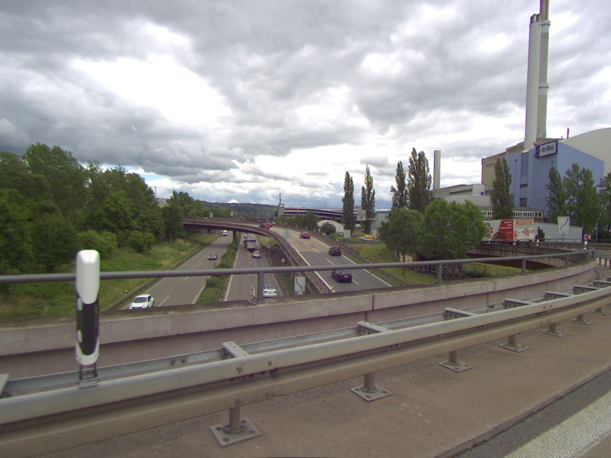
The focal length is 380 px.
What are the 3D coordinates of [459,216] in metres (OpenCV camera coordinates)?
(15.94, -1.27, 39.20)

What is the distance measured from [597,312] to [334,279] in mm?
36540

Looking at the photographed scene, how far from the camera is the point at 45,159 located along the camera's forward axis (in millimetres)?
71987

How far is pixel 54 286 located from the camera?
138 ft

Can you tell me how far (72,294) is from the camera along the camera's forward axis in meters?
40.7

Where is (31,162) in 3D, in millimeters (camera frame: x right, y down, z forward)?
(-51168, -11902, 69249)

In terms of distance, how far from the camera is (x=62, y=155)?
255 feet

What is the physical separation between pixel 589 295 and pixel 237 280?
176 ft

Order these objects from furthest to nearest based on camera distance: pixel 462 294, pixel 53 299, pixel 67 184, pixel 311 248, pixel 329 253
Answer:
pixel 67 184
pixel 311 248
pixel 329 253
pixel 53 299
pixel 462 294

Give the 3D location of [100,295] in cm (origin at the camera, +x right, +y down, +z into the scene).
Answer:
(-2294, 718, 4158)

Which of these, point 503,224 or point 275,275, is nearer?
point 503,224

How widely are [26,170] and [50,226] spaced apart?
72.5ft

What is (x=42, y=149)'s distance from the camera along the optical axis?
7114 centimetres

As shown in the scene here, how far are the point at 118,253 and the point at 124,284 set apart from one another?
80.7 ft

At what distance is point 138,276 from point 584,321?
58555 mm

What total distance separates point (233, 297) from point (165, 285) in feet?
43.4

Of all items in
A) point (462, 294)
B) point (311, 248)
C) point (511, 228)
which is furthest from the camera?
point (311, 248)

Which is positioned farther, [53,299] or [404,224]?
[404,224]

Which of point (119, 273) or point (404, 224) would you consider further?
point (119, 273)

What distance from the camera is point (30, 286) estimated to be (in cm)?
4078

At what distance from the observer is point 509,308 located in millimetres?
4150

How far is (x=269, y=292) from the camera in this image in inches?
1824

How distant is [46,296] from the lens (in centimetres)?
3821
